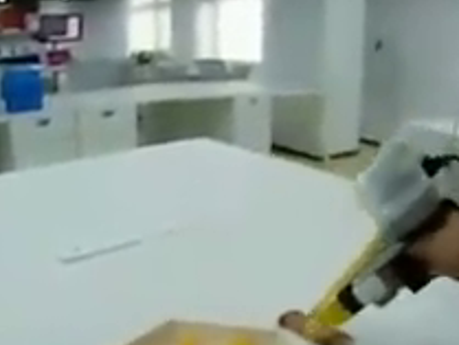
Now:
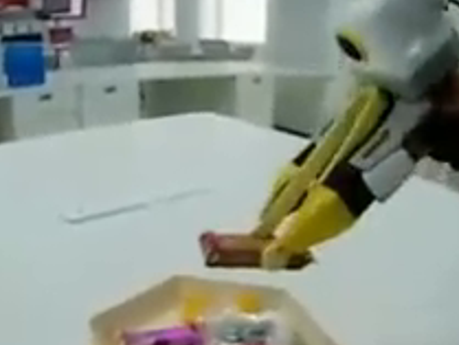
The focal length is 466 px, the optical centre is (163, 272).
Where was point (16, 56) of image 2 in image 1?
[13, 81]
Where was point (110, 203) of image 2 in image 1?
[107, 239]
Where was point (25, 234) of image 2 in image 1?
[22, 273]
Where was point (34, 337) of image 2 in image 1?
out of view
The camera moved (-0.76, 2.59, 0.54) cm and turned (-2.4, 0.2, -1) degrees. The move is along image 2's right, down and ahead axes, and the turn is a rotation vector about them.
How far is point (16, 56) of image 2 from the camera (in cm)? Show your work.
Same point in image 1: (13, 81)
Lens distortion: too large to triangulate
Depth by eye ≈ 238.1 cm
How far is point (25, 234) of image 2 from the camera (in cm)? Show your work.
Same point in image 1: (22, 273)
Lens distortion: too large to triangulate
Depth by eye ≈ 65.5 cm
